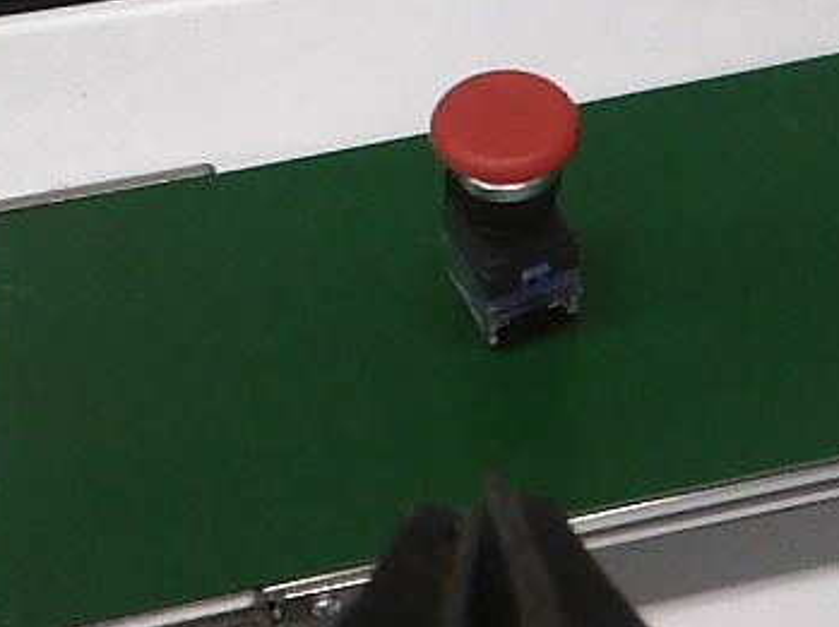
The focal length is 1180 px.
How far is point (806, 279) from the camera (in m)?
0.354
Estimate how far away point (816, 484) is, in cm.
32.2
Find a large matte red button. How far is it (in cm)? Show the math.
Position in the image: (506, 123)
Edges: (431, 127), (578, 127)
Size in the image = 578 - 431 = 147 px
Actual size: about 3.6 cm
Distance from the camera = focal length * actual size / size in the image = 1180 * 3.6 / 147 = 28.9 cm
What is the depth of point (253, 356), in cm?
34.8
